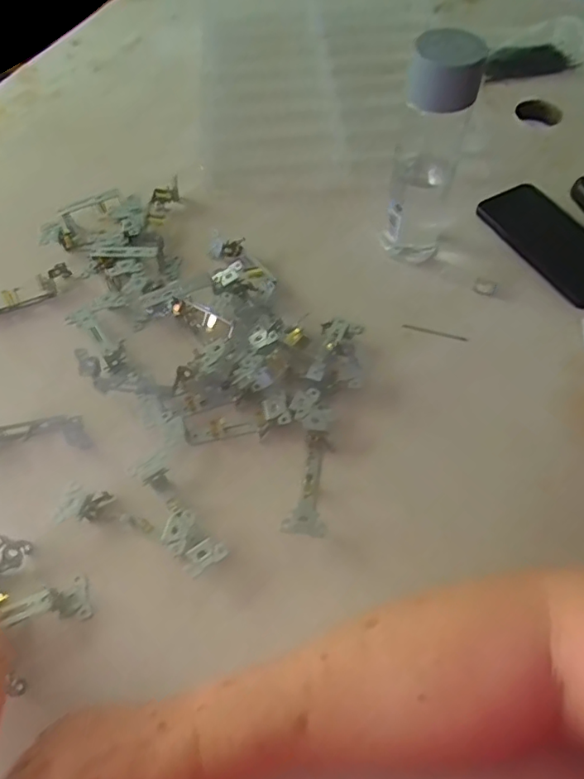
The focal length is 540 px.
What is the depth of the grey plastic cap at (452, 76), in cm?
40.1
